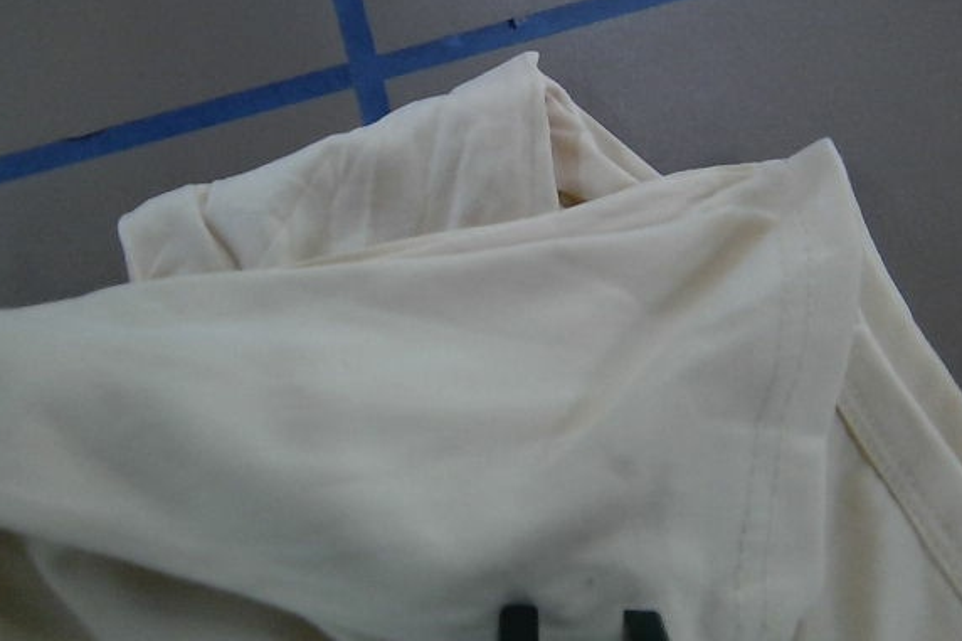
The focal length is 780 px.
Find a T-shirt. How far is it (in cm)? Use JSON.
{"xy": [441, 367], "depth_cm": 19.7}
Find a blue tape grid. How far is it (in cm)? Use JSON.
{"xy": [367, 69], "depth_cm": 26.5}
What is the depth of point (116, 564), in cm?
19.3
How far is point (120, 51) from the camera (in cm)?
27.2
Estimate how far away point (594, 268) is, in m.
0.208
